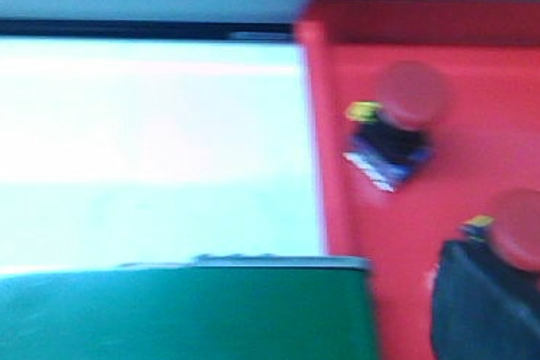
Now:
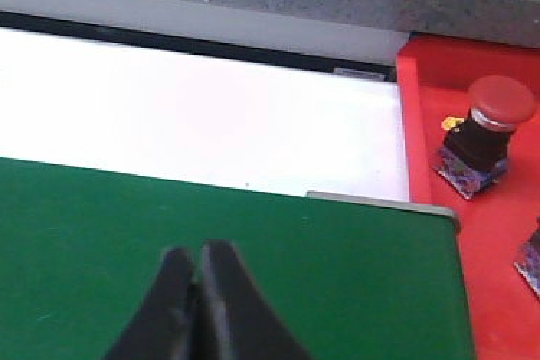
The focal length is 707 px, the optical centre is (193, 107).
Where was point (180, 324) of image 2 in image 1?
on the gripper
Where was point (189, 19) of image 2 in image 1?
[48, 4]
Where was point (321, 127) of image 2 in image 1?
[217, 118]
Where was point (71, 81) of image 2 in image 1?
out of view
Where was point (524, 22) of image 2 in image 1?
out of view
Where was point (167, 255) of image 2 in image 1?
on the gripper
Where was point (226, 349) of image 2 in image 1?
on the gripper
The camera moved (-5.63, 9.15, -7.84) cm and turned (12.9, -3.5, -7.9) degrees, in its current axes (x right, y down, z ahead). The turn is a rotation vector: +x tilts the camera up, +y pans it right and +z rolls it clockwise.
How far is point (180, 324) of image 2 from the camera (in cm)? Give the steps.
Match in image 1: it moves with the camera, so can't triangulate
Estimated depth ≈ 8.7 cm
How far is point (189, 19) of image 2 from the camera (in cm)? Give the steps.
Match in image 1: (48, 4)
Lens distortion: small
Corrected for the turn = (48, 4) rotated by (-12.9, 3.5, 7.9) degrees = (98, 148)
Disparity in y = 148 - 19 = 129 px
Pixels from centre = 148 - 107 = 41 px
Depth = (focal length · move down - pixels from centre · move ahead) / disparity = (707 · 9.15 - 41 · (-7.84)) / 129 = (6469.05 - (-321.44)) / 129 = 6790.49 / 129 = 52.6 cm
